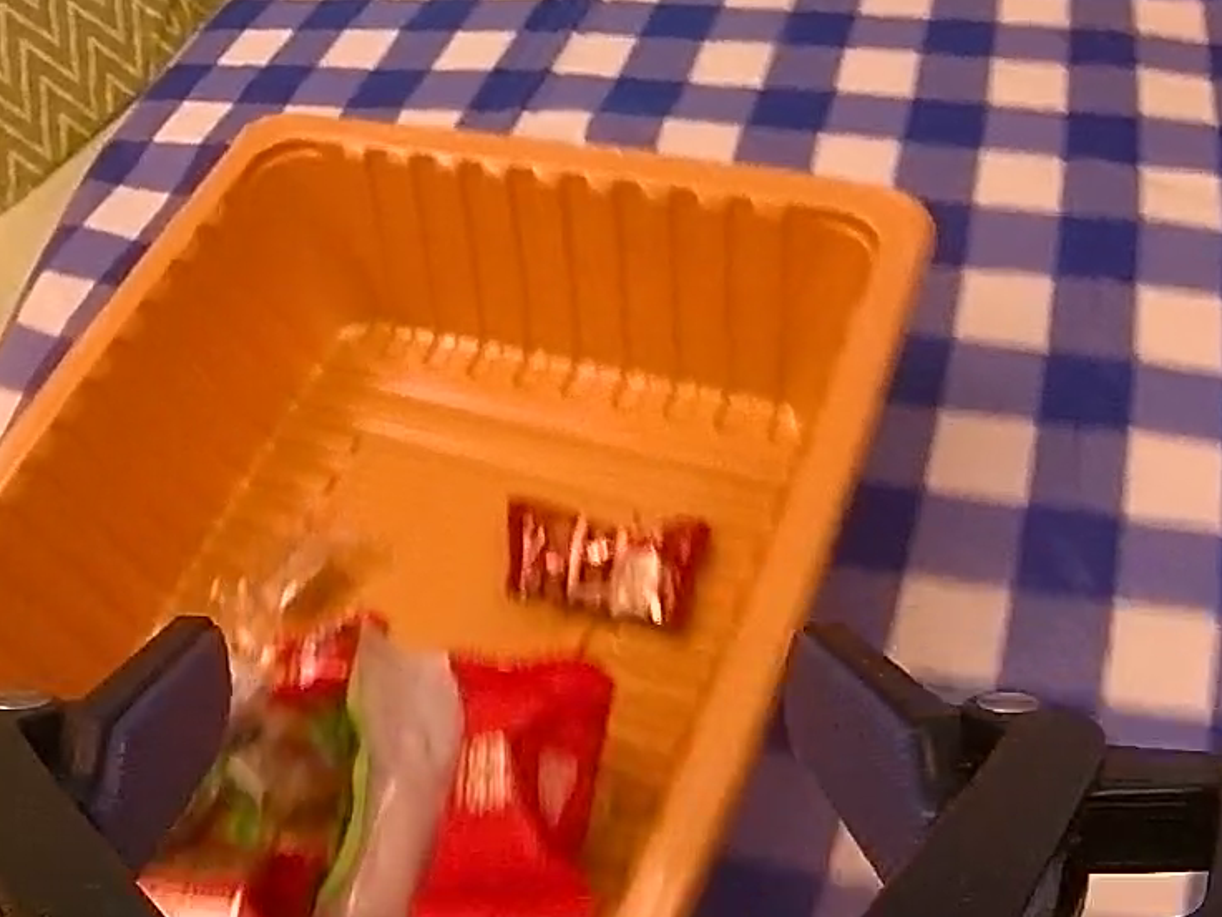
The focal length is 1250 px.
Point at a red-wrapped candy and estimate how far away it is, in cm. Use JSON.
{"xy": [616, 570], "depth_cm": 31.1}
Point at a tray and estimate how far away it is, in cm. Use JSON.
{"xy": [395, 329], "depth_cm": 40.6}
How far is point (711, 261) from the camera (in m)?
0.336
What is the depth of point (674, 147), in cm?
43.2
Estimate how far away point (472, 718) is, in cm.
26.6
